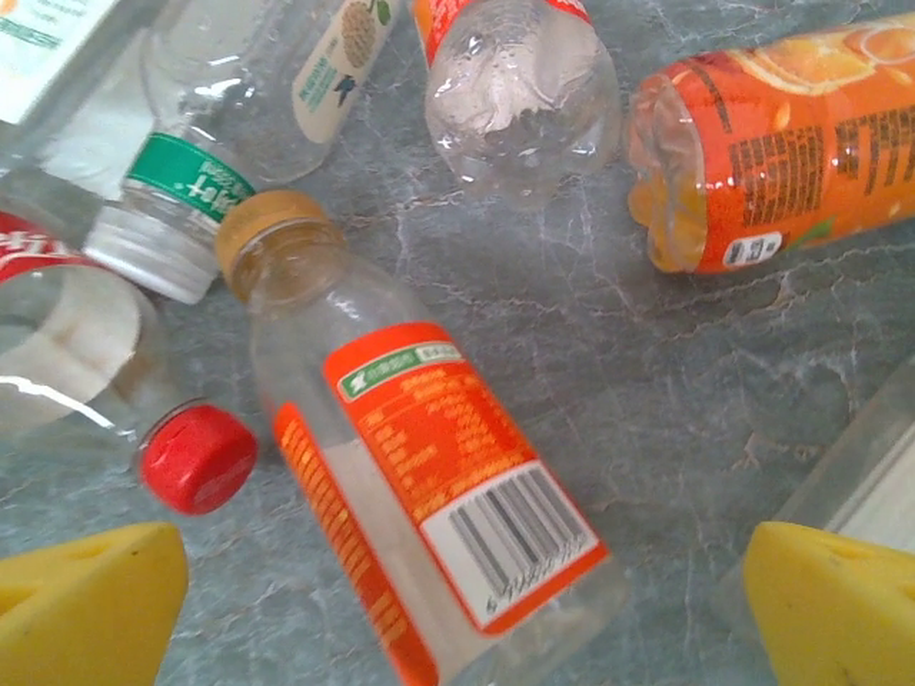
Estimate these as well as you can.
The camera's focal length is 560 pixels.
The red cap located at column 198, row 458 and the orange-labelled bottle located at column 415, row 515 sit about 7.0 cm from each other.
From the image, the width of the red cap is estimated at 3.1 cm.
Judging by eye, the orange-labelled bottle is 12.0 cm from the camera.
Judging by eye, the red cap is 15.2 cm from the camera.
